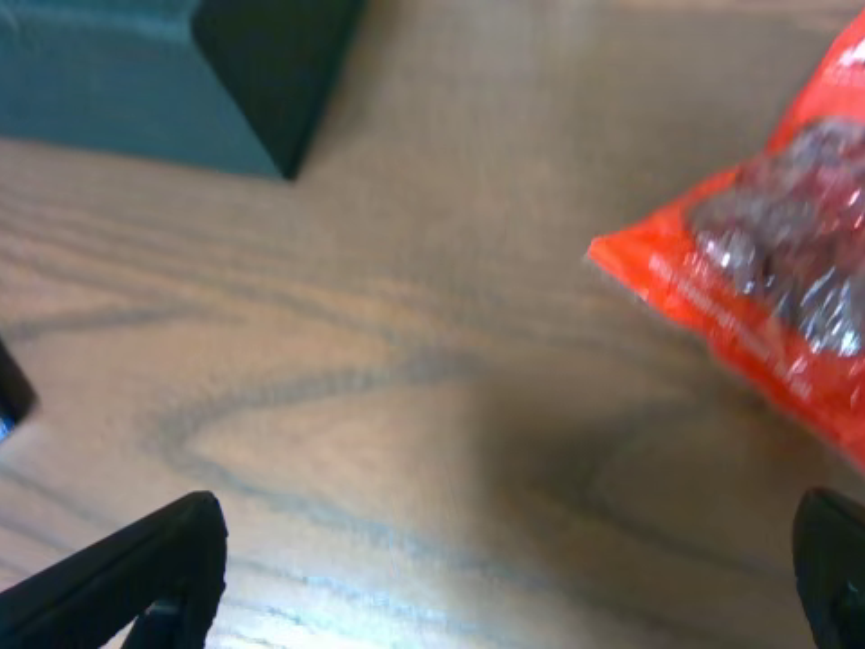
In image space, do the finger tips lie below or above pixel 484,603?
above
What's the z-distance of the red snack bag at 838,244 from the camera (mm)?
~186 millimeters
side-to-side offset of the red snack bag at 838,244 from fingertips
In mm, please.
right: 108 millimeters
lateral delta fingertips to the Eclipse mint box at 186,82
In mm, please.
left: 102 millimeters
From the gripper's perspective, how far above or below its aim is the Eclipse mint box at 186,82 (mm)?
up: 64 millimeters
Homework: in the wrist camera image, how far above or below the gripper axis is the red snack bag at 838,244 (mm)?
up: 17 millimeters
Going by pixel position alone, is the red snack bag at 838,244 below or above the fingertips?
above
